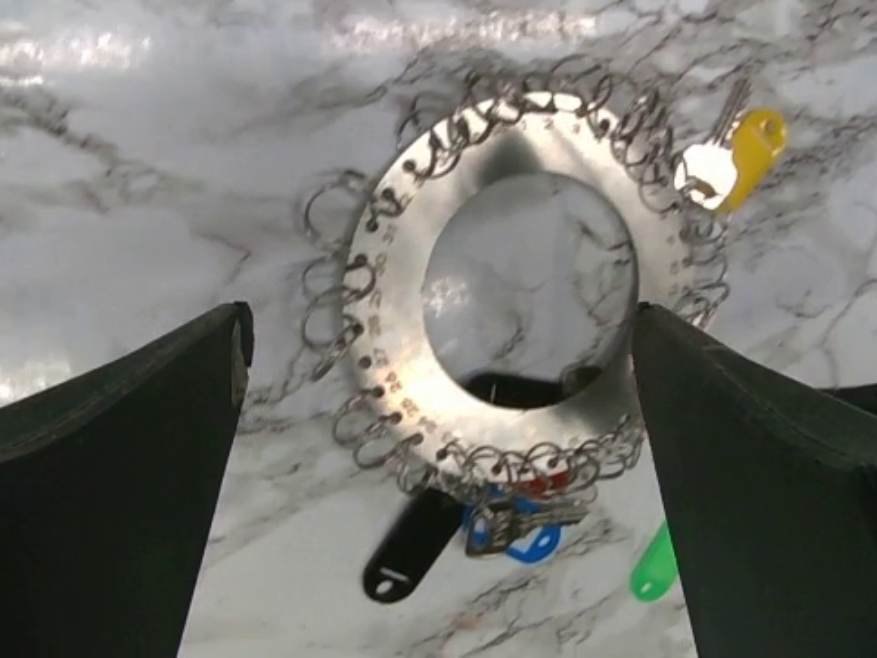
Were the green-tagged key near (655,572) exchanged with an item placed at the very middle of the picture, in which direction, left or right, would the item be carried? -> right
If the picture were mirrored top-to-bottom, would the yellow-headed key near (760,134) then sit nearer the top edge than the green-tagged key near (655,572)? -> no
